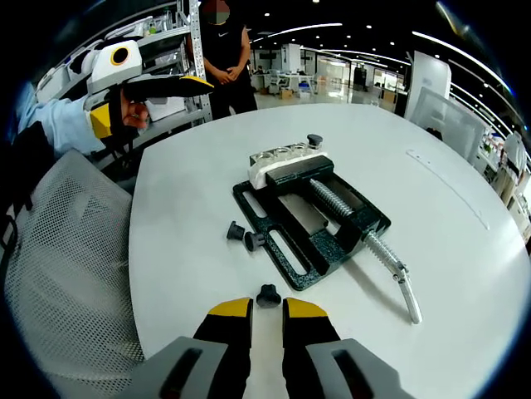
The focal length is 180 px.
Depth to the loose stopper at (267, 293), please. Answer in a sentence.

The loose stopper at (267, 293) is at a depth of 12 centimeters.

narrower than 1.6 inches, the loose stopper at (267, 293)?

Yes.

